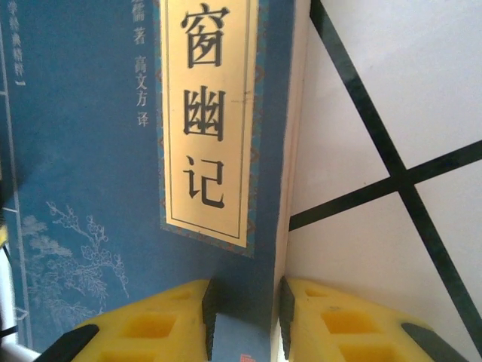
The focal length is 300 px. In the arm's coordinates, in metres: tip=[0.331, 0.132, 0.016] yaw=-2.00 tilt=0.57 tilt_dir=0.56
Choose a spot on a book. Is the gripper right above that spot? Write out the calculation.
Book: pixel (147, 128)
Where the gripper would land: (247, 294)
Error right in the image ≈ -0.028 m
Error up in the image ≈ 0.052 m
Image right, in the arm's axes = (cos(yaw), sin(yaw)) = (cos(-2.00), sin(-2.00)) = (-0.416, -0.909)
Image up, in the arm's axes = (-sin(yaw), cos(yaw)) = (0.909, -0.416)
Move = error right × image right + error up × image up = -0.028 × (-0.416, -0.909) + 0.052 × (0.909, -0.416) = (0.059, 0.004) m
New position = tip + move = (0.331, 0.132) + (0.059, 0.004) = (0.390, 0.136) m
Length of the move = √(0.059² + 0.004²) = 0.059 m
Lined up (within 0.02 m)? 0.059 ≥ 0.02, so no
